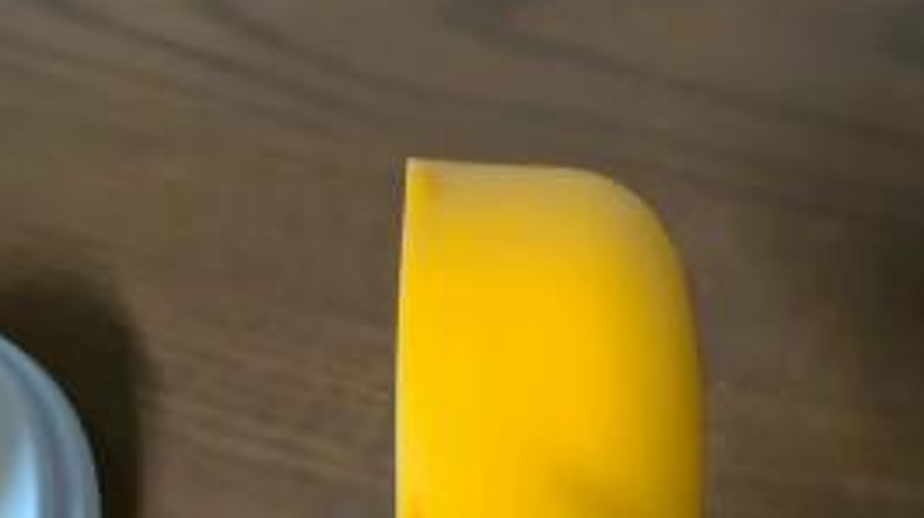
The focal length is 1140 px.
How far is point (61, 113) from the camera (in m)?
0.408
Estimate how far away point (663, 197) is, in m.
0.339
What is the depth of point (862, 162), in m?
0.328
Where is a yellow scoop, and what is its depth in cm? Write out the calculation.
Pixel: (547, 355)
Endpoints: (401, 435), (699, 441)
Size in the image = √((699 - 401)² + (441 - 435)²) = 298 px
Physical size ≈ 3.1 cm
Distance from the camera = focal length · physical size / size in the image = 1140 · 3.1 / 298 = 11.9 cm
